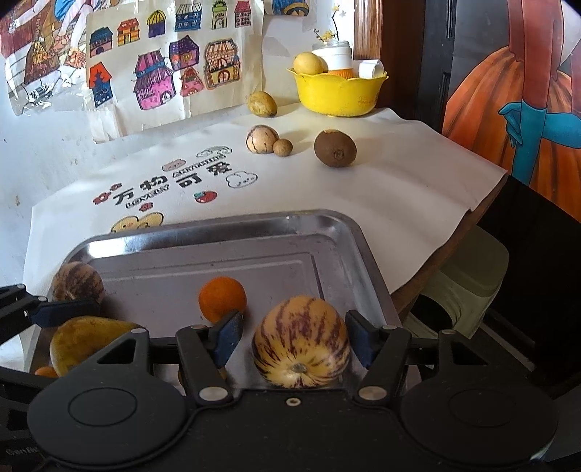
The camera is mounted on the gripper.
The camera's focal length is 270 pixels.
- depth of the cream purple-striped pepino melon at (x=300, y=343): 111 mm
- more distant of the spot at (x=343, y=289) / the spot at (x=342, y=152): the spot at (x=342, y=152)
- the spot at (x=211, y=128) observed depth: 498 mm
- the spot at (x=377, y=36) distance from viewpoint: 463 mm
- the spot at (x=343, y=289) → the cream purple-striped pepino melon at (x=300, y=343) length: 101 mm
